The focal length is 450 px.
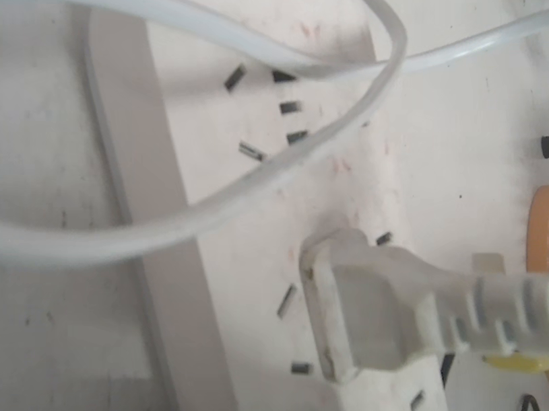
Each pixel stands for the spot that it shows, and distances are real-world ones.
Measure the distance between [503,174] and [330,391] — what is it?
0.755 ft

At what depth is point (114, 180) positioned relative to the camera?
97mm

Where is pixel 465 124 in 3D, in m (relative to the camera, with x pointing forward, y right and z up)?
(0.250, 0.098, 0.041)

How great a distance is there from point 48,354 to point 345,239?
0.224 ft

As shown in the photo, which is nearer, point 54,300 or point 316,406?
point 54,300

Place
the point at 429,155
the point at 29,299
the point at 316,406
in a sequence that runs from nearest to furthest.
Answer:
the point at 29,299, the point at 316,406, the point at 429,155

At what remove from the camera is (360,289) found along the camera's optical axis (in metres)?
0.106

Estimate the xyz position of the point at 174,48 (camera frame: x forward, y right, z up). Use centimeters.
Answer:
(8.7, -2.0, 3.0)

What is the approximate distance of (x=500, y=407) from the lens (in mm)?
260

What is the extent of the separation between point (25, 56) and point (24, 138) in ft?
0.047

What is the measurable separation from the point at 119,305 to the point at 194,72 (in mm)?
48

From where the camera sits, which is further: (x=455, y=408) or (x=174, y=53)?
(x=455, y=408)

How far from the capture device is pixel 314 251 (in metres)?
0.109

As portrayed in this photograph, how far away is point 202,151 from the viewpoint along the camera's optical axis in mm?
93

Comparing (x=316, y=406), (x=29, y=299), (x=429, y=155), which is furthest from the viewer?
(x=429, y=155)

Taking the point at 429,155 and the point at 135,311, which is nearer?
the point at 135,311

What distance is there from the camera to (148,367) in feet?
0.324

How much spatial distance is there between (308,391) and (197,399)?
0.025 metres

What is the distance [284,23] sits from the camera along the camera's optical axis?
10.8 cm

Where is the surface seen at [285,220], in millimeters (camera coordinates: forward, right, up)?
(106, 2, -3)

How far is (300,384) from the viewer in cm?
10.3

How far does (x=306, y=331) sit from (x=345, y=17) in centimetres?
8.0

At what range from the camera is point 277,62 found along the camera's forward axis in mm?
104
